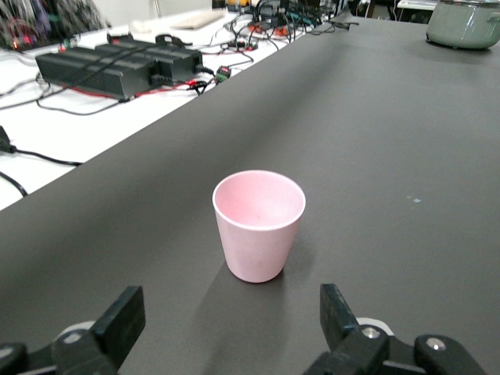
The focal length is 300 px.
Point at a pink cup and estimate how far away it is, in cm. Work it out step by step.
Location: (259, 205)
Endpoints: (252, 171), (274, 276)
Apparent size = sqrt((274 - 252)**2 + (276 - 171)**2) = 107 px
Real size ~ 9.7 cm
Depth = focal length * real size / apparent size = 300 * 9.7 / 107 = 27.2 cm
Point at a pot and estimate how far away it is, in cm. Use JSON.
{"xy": [461, 23], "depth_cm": 103.5}
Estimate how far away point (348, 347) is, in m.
0.098
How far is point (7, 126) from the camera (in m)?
0.515
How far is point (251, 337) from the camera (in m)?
0.238
